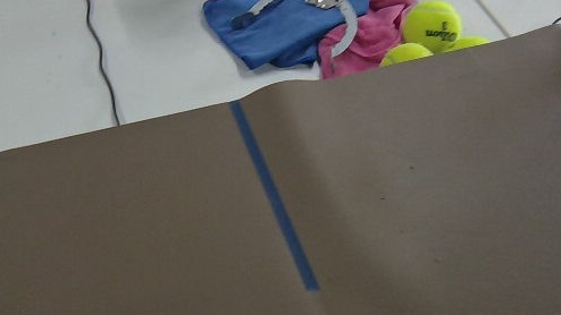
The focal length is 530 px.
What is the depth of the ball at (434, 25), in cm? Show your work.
Physical span: about 6.4 cm
Opposite edges: (407, 14), (459, 35)
Apparent span = sqrt((459 - 407)^2 + (35 - 14)^2) = 56 px
Depth = focal length * physical span / apparent span = 530 * 6.4 / 56 = 60.6 cm
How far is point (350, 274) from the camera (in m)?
0.395
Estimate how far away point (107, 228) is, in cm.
40.9
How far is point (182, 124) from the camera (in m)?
0.464
